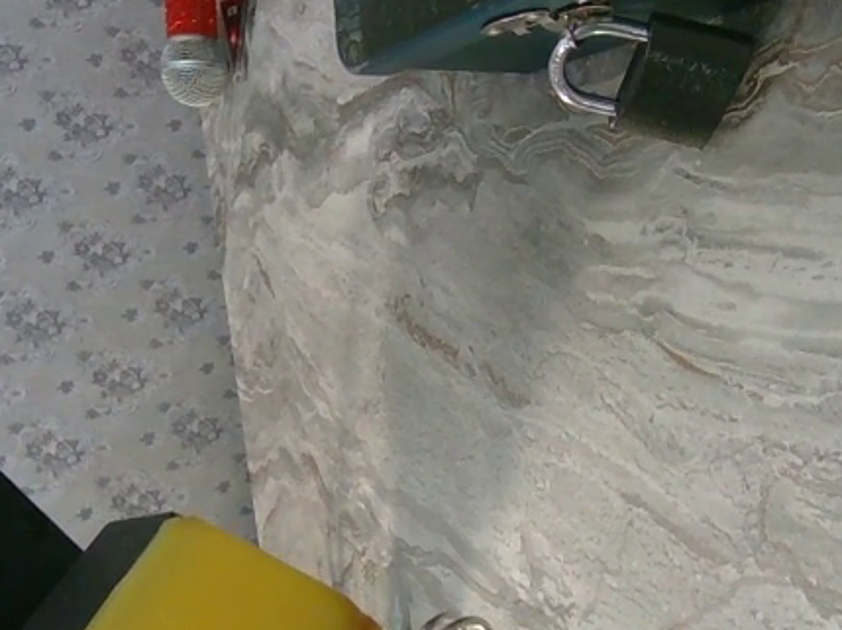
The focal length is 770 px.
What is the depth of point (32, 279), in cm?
66.3
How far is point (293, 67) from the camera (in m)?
0.482
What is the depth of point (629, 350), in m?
0.267
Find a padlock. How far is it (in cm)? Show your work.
Location: (691, 65)
Edges: (555, 49), (734, 93)
Size in pixels = sqrt((734 - 555)**2 + (93 - 49)**2) = 184 px
Real size ~ 5.0 cm
Depth = focal length * real size / size in pixels = 770 * 5.0 / 184 = 20.9 cm
